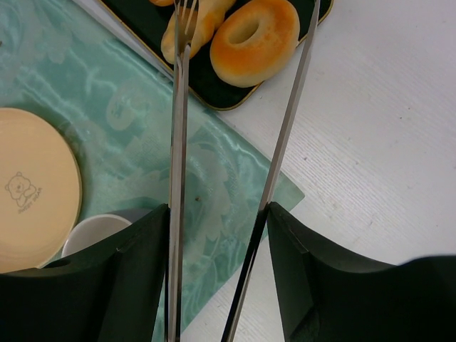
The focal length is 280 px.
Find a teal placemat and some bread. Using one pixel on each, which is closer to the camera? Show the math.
Teal placemat: pixel (67, 71), depth: about 34.4 cm
Bread: pixel (255, 42), depth: about 26.2 cm
Comparison: 26.2 < 34.4
Answer: bread
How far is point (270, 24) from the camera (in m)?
0.263
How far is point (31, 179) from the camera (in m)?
0.346
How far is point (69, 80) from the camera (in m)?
0.343
